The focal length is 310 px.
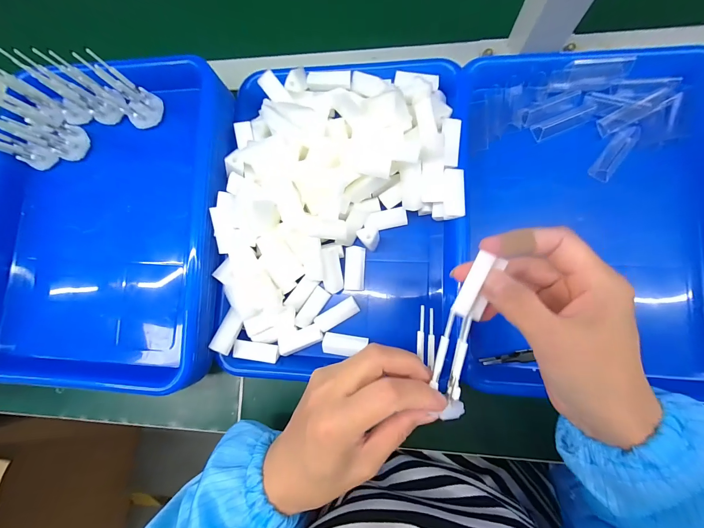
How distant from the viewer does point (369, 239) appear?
0.287m

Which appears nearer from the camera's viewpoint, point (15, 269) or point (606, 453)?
point (606, 453)

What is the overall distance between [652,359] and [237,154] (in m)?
0.438

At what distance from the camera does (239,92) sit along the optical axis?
0.348 metres

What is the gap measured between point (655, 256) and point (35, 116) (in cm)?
63.3

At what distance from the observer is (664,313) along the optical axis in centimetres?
29.0

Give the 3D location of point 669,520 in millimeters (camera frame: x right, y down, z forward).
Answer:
(187, 152, 182)

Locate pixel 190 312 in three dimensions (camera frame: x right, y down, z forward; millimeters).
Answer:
(-151, 45, 287)

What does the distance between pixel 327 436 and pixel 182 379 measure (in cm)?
17.4

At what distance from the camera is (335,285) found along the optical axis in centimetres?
32.0

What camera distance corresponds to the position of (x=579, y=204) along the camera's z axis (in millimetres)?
312

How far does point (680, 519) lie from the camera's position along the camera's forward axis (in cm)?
17.8

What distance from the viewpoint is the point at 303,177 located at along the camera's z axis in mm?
282

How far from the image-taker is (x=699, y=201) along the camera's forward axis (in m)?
0.285

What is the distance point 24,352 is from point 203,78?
36.9cm

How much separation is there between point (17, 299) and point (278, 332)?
0.966 ft

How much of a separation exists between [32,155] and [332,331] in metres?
0.374

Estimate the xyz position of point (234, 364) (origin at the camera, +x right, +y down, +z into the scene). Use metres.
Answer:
(-0.119, 0.102, 0.313)

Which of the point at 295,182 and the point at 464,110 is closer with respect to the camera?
the point at 295,182

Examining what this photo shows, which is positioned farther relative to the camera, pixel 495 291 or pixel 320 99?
pixel 320 99

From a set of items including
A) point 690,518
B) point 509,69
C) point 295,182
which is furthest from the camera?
point 509,69

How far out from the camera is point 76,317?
41.2 cm

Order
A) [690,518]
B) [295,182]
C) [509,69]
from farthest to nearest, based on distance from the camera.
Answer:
1. [509,69]
2. [295,182]
3. [690,518]
